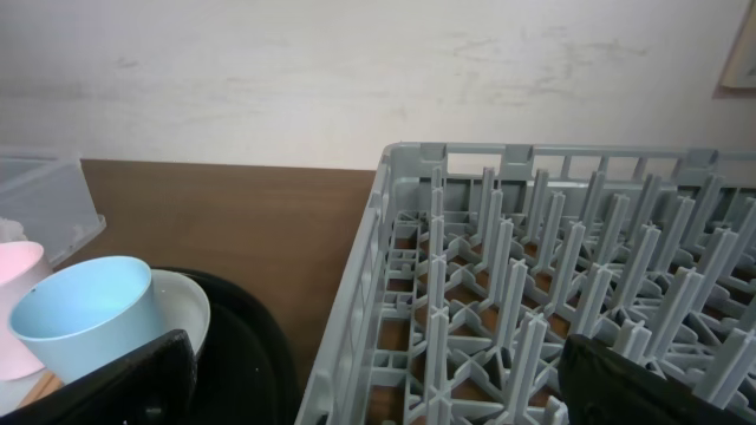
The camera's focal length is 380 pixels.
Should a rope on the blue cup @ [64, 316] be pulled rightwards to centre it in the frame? yes
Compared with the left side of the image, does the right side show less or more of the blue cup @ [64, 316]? less
